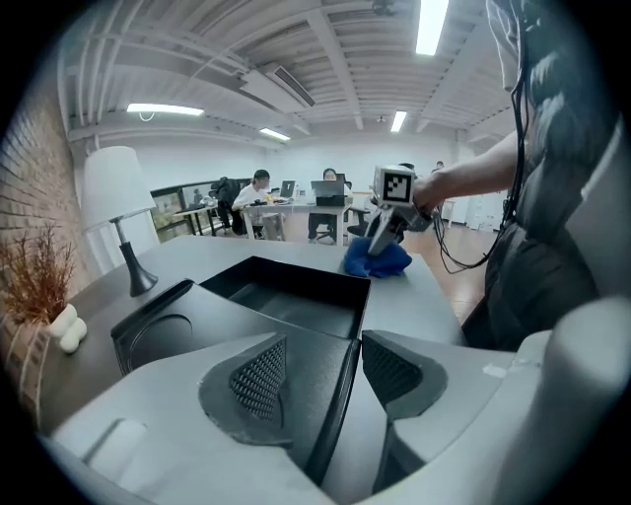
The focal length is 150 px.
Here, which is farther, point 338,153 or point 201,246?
point 338,153

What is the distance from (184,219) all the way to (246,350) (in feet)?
14.03

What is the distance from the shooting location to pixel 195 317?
0.13 metres

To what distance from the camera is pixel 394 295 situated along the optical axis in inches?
10.47

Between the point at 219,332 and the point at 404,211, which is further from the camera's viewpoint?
the point at 404,211

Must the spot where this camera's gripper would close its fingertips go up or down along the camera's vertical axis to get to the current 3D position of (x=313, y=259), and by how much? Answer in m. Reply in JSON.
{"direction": "up", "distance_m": 0.039}

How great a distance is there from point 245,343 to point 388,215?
0.29 meters

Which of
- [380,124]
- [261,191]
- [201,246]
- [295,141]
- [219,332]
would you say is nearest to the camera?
[219,332]

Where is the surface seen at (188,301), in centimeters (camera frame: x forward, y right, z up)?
(14.6, -16.2, -5.8)

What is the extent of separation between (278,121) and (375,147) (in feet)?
9.19

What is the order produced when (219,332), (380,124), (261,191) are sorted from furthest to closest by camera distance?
(380,124) → (261,191) → (219,332)

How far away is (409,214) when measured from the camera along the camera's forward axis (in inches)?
10.01

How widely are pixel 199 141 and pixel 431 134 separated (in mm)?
6238

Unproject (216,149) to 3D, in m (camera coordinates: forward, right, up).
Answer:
(2.917, -2.654, 2.713)

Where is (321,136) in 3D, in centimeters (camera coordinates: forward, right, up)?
(391.9, 7.4, 366.0)

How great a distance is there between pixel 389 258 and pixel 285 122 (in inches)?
178.75

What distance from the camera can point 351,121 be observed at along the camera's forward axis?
3.56 m

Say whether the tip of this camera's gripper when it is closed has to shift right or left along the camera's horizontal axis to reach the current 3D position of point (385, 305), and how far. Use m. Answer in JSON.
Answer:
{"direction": "right", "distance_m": 0.111}

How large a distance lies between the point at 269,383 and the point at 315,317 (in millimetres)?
166

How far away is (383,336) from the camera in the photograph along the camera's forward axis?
7.5 centimetres

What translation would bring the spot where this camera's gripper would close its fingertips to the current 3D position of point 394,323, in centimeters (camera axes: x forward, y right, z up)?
(10.0, 11.1, -5.5)

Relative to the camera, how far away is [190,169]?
2.53 m

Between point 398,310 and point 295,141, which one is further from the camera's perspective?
point 295,141

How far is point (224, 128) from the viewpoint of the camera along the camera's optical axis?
2.56 meters

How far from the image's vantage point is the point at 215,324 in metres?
0.12

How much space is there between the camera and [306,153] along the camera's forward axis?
13.849ft

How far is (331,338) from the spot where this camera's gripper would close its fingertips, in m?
0.02
